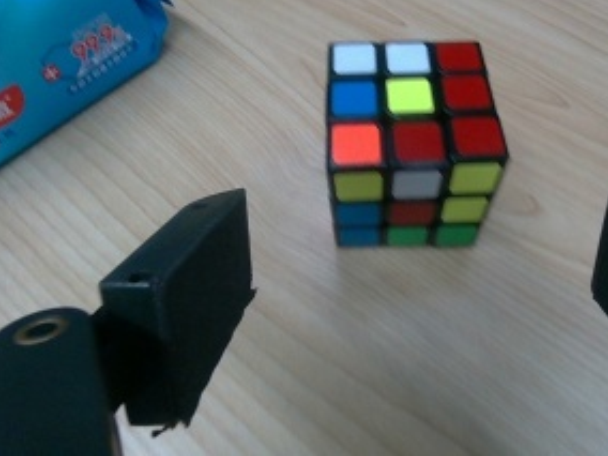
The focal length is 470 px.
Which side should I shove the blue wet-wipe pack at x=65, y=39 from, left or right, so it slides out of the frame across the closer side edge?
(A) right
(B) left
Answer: (A)
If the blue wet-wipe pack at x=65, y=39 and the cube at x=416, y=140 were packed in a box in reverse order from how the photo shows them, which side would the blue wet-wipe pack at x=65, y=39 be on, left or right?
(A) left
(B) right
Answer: (B)
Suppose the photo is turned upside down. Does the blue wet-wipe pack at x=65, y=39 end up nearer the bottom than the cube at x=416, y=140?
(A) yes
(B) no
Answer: (A)
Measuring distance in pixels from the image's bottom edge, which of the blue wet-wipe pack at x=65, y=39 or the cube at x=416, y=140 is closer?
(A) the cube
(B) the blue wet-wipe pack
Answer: (A)
